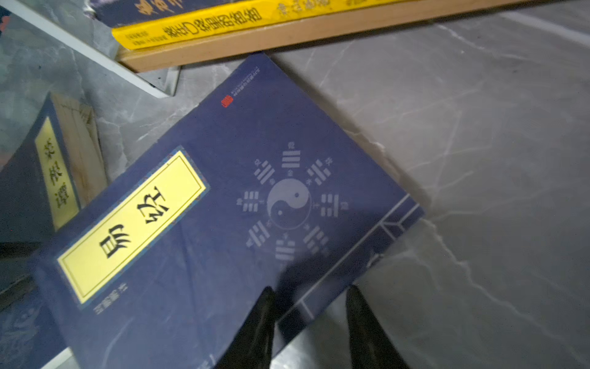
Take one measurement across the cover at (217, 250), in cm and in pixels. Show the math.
Actual span: about 13.3 cm
Edge pixels: (136, 161), (295, 335)
Span in the image = sqrt((295 - 136)^2 + (335 - 161)^2) = 236 px
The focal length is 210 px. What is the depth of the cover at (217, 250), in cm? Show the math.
Distance = focal length * actual span / span in the image = 210 * 13.3 / 236 = 11.8 cm
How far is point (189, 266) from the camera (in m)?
0.12
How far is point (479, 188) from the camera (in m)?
0.09
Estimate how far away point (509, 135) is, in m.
0.09
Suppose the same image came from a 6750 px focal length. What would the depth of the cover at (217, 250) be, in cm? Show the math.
Distance = focal length * actual span / span in the image = 6750 * 13.3 / 236 = 380.4 cm
